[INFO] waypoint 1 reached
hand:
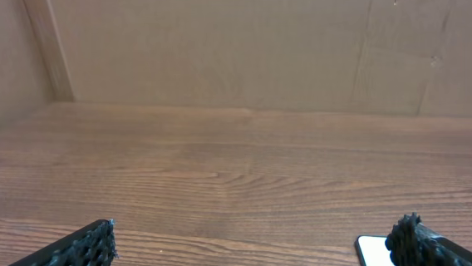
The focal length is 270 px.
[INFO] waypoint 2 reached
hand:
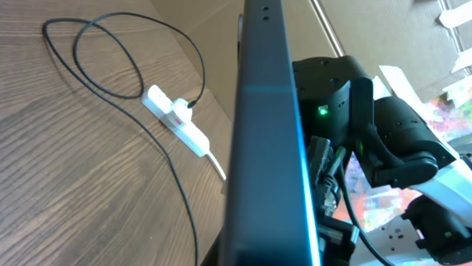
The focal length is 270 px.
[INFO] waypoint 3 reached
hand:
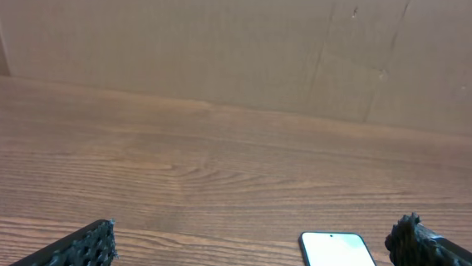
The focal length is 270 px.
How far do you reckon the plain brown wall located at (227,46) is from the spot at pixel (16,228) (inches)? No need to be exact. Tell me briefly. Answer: Best guess: 18 inches.
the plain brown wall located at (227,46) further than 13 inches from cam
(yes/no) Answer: yes
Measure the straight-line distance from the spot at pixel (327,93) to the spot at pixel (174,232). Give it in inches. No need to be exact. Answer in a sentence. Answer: It comes to 18 inches.
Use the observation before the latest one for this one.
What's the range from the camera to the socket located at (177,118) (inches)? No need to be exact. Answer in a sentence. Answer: Its depth is about 24 inches.
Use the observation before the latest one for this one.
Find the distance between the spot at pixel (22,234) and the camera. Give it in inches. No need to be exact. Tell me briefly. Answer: Looks like 11 inches.
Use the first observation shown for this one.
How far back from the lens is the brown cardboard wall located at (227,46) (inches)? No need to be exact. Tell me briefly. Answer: Roughly 23 inches from the viewpoint.
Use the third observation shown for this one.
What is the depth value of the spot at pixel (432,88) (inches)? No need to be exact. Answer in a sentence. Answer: The spot at pixel (432,88) sits about 24 inches away.
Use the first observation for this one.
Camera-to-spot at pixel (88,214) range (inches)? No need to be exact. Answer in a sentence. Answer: I'd estimate 13 inches.
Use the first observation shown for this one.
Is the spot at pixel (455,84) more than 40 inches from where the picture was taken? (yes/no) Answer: no
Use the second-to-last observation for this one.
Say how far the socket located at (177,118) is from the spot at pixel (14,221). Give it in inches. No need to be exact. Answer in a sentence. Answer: I get 14 inches.
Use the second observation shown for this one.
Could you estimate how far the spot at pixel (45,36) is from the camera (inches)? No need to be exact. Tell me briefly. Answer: Roughly 18 inches from the viewpoint.
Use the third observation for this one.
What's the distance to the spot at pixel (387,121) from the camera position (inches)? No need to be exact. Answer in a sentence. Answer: That's 25 inches.
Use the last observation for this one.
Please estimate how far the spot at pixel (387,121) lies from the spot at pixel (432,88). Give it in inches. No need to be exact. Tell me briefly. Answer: Straight line: 5 inches.
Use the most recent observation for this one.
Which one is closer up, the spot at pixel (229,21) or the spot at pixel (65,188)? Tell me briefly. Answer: Going with the spot at pixel (65,188).
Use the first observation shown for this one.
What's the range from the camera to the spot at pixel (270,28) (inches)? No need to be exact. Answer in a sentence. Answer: It's 22 inches away.
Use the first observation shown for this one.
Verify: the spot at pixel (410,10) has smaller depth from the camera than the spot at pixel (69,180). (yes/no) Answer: no
